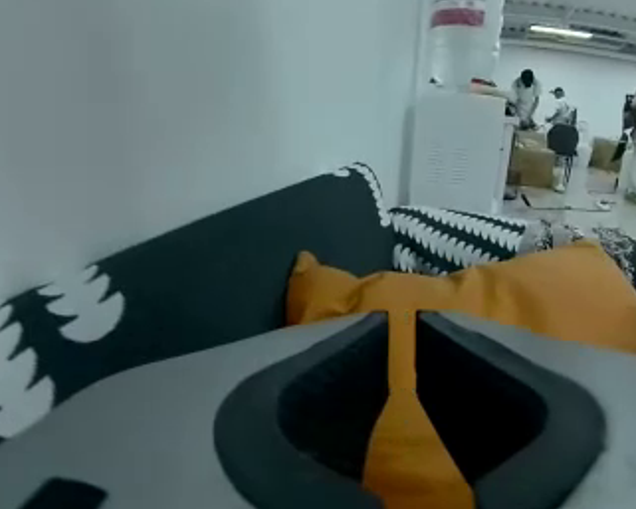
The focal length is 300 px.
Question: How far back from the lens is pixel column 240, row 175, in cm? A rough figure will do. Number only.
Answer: 34

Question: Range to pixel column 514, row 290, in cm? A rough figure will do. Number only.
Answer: 30

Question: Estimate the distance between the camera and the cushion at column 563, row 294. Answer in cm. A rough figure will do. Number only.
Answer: 28

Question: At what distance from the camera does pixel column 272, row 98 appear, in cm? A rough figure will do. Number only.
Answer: 35

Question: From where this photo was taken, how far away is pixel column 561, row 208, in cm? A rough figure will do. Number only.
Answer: 222

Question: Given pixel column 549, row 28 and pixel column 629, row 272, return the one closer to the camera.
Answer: pixel column 629, row 272

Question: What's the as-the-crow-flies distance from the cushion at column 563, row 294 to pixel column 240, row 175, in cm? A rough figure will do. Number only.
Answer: 40

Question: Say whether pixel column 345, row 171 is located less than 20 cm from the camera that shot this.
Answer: no

